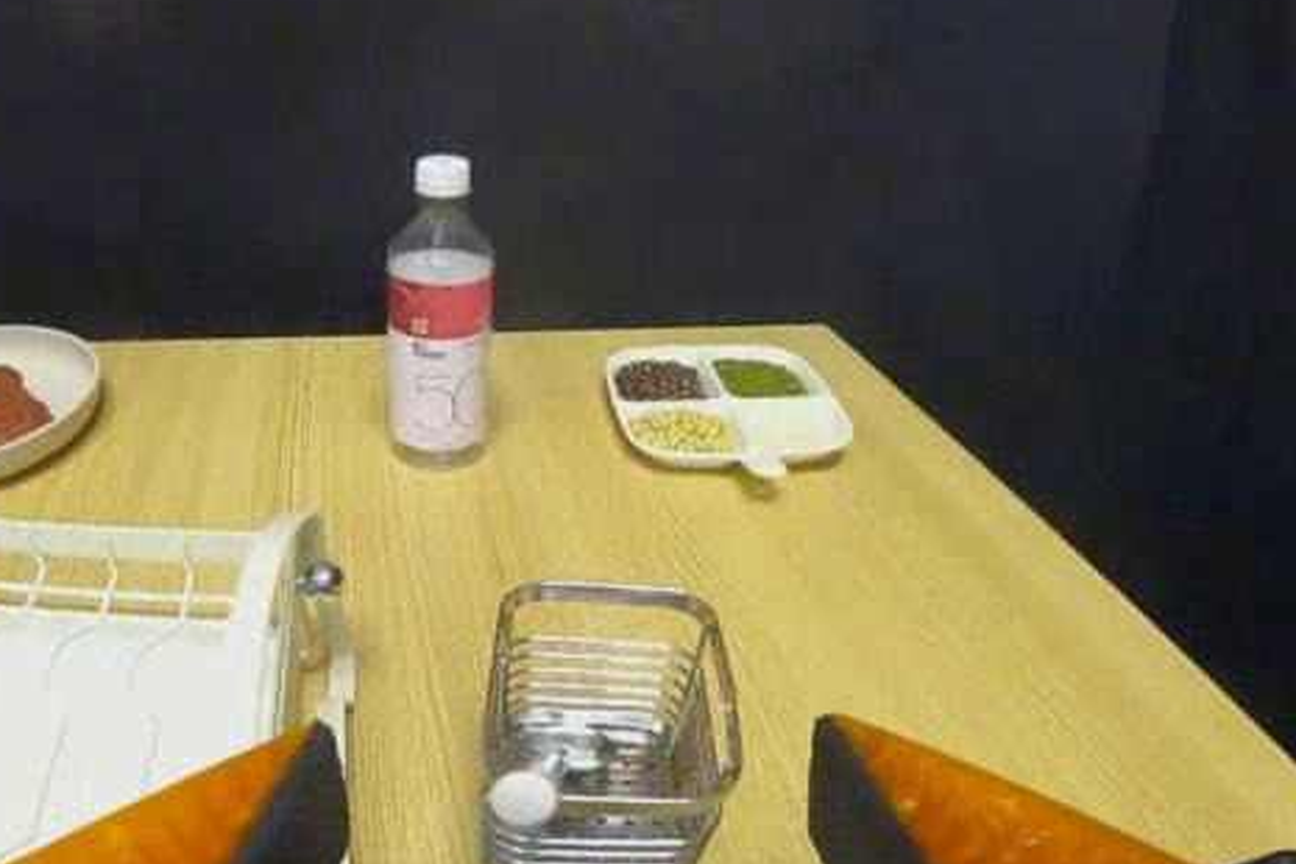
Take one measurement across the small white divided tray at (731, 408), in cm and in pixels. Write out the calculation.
Physical size: about 14.9 cm
Opposite edges: (614, 412), (845, 412)
Size in pixels = 845 - 614 = 231 px
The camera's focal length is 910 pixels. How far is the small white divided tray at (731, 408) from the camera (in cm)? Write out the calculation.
Distance from the camera = focal length * physical size / size in pixels = 910 * 14.9 / 231 = 58.7 cm
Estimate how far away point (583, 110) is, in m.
0.704
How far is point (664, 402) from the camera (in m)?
0.575
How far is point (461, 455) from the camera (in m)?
0.516
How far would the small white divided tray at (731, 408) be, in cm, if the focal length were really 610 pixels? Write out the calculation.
Distance from the camera = focal length * physical size / size in pixels = 610 * 14.9 / 231 = 39.3 cm
